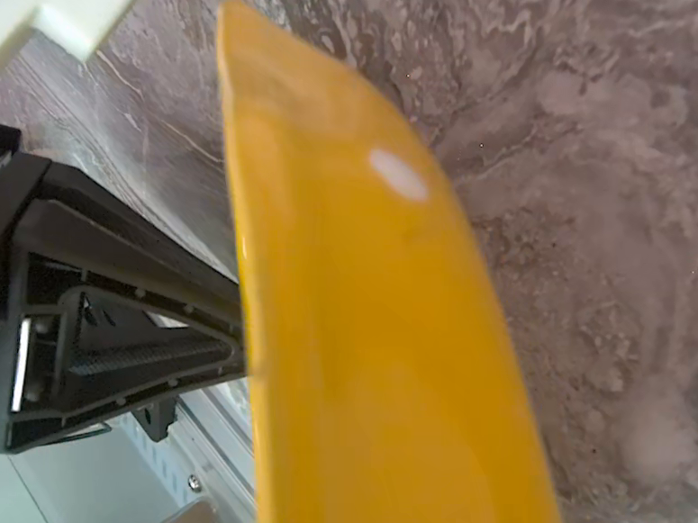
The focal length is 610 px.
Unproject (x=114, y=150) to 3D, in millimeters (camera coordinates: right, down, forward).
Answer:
(-100, -45, 279)

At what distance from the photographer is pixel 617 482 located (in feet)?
0.432

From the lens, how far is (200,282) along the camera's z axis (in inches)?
7.56

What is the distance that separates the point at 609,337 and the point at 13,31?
0.144 meters

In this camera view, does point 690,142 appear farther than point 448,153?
No

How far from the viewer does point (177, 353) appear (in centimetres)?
20.0

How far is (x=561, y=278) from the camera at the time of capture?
0.127 metres

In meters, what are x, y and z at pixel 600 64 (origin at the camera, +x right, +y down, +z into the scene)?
(0.046, -0.033, 0.108)

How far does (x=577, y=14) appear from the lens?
10.8 centimetres

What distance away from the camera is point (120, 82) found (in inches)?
10.00

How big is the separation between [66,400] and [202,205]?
0.083 metres

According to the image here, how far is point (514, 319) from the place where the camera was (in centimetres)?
14.0

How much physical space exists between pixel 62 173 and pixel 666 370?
0.174 meters

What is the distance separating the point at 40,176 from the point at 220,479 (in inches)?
7.14

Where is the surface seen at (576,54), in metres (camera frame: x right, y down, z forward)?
(0.043, -0.036, 0.110)

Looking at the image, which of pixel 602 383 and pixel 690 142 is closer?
pixel 690 142

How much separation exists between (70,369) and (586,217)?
148mm

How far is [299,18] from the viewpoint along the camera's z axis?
164 mm

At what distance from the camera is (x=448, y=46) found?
0.131 m

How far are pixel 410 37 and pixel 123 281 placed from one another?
9.6 centimetres
